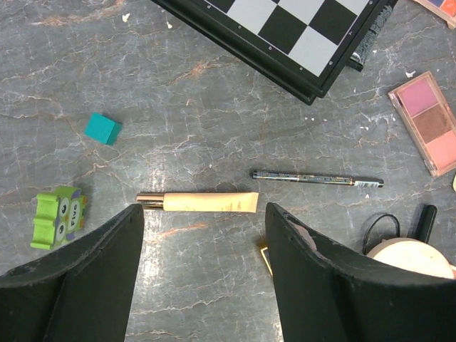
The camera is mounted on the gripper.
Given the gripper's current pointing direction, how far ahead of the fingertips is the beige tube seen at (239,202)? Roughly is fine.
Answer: 10 centimeters.
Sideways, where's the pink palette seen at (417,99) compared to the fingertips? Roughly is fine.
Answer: Right by 23 centimeters.
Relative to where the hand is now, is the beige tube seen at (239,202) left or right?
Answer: Right.
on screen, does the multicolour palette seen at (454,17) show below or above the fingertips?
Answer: Above.
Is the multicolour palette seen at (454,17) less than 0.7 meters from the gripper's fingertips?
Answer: Yes.
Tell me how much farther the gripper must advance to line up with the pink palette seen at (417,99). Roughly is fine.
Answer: 19 centimeters.
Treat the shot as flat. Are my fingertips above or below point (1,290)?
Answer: Above.
